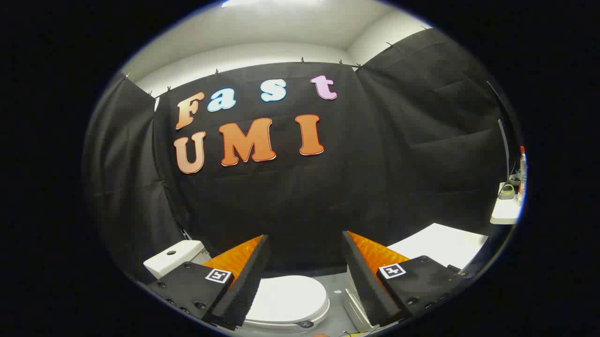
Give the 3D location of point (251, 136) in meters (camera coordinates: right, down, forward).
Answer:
(-0.363, -0.301, 0.980)

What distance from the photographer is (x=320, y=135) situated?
3.382ft

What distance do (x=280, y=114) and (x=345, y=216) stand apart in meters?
0.95

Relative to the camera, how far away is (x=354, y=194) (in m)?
1.02

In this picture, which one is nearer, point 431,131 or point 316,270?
point 431,131

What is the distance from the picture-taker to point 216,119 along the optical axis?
970 millimetres

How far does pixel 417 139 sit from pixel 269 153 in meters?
1.08

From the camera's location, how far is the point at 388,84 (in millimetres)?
945

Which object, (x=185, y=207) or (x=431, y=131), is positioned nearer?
(x=431, y=131)

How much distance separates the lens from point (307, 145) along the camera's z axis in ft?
3.34

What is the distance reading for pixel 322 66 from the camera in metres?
1.08

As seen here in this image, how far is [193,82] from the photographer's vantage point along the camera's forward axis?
966mm

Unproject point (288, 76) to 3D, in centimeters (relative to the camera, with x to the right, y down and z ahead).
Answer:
(-13.6, -96.6, 104.6)

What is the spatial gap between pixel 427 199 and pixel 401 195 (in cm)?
25.7

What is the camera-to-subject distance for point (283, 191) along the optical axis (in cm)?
99.4

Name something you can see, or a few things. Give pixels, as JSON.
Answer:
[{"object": "white tank", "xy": [175, 256]}, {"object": "small white shelf", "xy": [505, 211]}, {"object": "bottle", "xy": [523, 173]}]

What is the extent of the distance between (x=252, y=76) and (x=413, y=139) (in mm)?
1435
